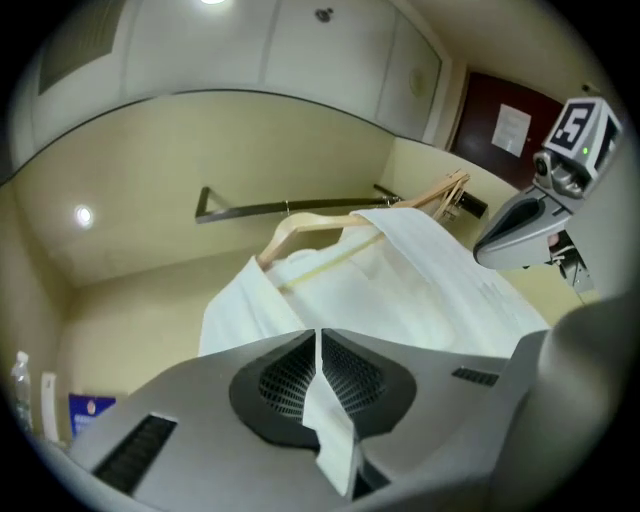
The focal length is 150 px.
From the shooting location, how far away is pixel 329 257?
278 millimetres

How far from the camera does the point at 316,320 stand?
0.734 ft

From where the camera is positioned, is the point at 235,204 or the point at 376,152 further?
the point at 376,152

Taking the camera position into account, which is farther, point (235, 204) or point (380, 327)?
point (235, 204)

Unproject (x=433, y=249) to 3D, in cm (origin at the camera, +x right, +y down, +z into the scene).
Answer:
(17.3, -0.6, 19.6)

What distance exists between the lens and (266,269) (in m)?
0.29

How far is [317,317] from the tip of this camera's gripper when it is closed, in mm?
127

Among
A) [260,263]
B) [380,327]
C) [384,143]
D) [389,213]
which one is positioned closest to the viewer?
[380,327]

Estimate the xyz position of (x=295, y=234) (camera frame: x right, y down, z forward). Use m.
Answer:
(-0.050, -0.040, 0.320)

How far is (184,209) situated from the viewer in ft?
1.30

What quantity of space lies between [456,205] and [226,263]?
0.86 m

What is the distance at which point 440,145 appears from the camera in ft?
2.66

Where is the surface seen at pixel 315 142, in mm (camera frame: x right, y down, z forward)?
(-12, -405, 479)

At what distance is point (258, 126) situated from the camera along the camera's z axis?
359mm

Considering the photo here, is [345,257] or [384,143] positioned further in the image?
[384,143]

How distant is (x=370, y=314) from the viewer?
22.1 cm

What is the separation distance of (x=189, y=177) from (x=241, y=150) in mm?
182

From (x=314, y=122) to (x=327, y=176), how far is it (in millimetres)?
225

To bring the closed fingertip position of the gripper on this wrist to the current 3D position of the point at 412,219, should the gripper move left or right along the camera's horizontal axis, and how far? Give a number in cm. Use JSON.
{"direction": "right", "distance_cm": 15.1}

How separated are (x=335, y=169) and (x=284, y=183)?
0.23 metres

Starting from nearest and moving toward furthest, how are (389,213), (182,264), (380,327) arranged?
(380,327)
(389,213)
(182,264)

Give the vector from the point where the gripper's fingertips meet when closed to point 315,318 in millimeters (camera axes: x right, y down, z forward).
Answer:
(-13, 49, 116)

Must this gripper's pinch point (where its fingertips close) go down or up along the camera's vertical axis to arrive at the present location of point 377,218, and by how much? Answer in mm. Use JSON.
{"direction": "up", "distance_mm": 113}

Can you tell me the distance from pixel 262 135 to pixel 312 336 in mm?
541

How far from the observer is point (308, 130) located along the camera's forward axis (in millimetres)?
437

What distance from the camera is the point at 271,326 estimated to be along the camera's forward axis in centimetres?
20.2

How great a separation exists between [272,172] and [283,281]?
16.30 inches
